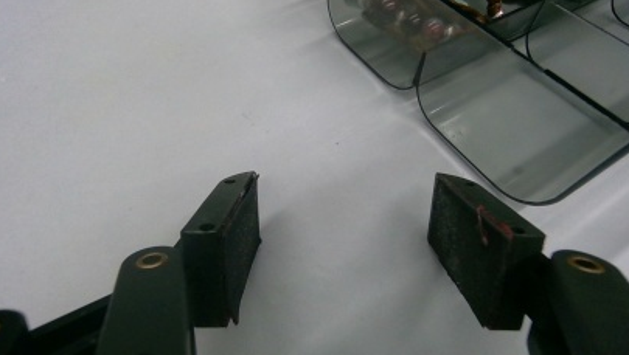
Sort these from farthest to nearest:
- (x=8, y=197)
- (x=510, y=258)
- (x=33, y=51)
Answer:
(x=33, y=51)
(x=8, y=197)
(x=510, y=258)

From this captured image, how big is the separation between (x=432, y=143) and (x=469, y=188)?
0.148 ft

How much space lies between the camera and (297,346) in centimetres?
9.1

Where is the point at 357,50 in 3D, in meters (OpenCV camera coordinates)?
(0.019, -0.056, 0.147)

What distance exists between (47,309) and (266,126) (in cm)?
8.9

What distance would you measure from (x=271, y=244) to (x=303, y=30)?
10.7 cm

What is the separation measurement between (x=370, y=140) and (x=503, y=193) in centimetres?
4.9

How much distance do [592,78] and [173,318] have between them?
6.42 inches

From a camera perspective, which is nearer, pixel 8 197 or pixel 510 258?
pixel 510 258

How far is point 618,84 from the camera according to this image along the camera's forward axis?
128 millimetres

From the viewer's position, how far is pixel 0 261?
103 millimetres

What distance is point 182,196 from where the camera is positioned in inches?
4.51

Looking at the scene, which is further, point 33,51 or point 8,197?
point 33,51

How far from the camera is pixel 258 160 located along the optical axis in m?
0.122

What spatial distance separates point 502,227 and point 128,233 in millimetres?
106

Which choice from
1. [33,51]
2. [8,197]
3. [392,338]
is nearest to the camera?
[392,338]

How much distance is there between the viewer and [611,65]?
12.4 centimetres

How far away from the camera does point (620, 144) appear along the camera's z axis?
74 mm

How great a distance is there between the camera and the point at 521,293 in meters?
0.065

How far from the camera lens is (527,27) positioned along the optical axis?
13.7 centimetres

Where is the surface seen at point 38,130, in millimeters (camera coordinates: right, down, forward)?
(-108, -18, 130)

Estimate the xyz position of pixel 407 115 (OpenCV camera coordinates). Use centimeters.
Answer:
(3.7, -2.4, 13.3)

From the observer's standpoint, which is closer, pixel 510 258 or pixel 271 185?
pixel 510 258
